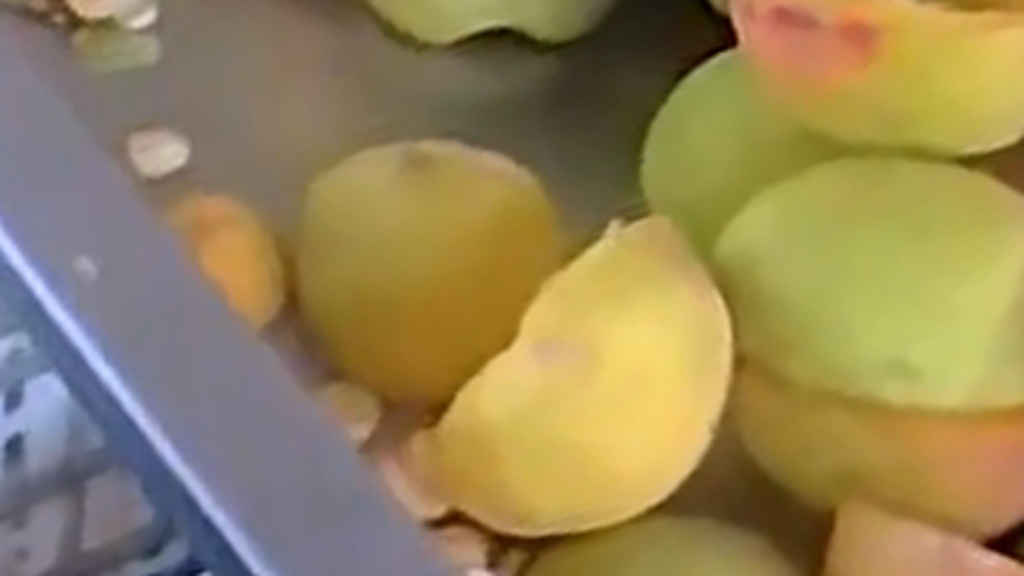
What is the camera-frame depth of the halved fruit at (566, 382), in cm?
37.1
